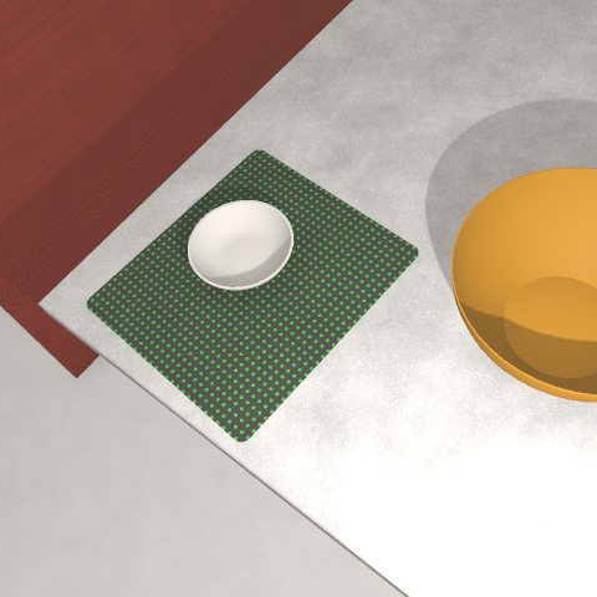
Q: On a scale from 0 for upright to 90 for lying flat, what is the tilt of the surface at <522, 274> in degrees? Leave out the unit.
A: 43
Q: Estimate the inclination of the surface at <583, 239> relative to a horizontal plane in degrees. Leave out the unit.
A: 54
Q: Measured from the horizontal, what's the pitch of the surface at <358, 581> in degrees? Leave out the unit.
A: 0
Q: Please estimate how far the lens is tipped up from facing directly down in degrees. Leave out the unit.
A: 31
